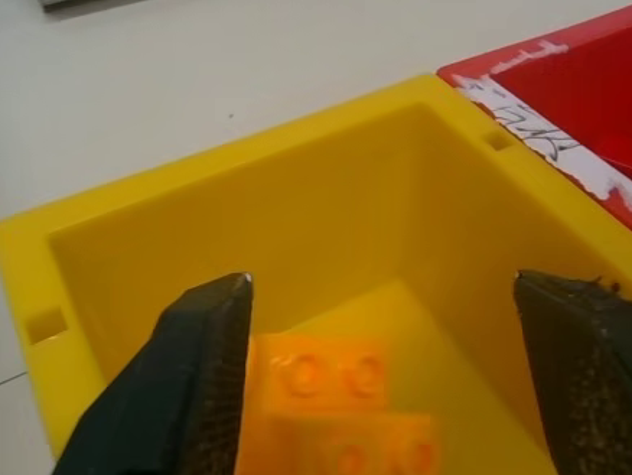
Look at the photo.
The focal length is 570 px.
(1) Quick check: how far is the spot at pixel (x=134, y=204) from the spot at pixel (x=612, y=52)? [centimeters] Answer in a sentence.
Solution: They're about 15.1 cm apart.
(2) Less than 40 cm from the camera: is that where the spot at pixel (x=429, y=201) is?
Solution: Yes.
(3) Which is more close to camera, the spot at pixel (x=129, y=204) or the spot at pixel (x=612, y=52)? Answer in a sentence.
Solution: The spot at pixel (x=129, y=204) is closest.
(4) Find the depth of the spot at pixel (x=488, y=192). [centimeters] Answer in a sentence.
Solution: It's about 13.9 cm away.
